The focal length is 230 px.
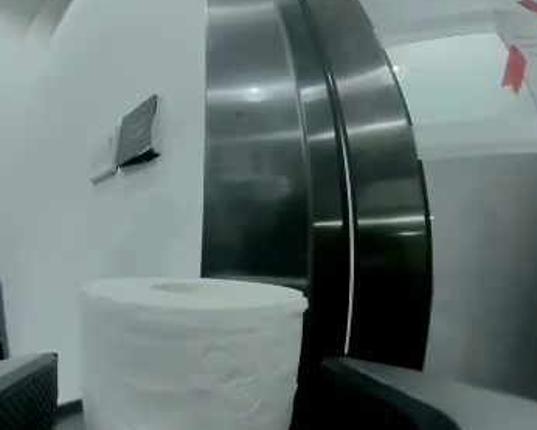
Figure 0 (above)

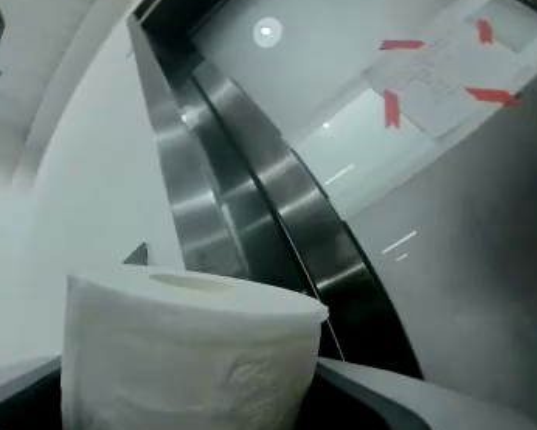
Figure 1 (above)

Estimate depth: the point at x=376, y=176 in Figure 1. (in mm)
434 mm
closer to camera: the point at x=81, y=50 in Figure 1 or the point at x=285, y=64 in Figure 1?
the point at x=285, y=64 in Figure 1
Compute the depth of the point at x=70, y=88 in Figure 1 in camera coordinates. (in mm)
2465 mm
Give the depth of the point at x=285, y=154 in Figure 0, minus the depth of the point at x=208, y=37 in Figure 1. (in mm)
-785 mm
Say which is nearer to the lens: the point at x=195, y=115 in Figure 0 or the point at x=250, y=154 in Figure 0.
the point at x=250, y=154 in Figure 0
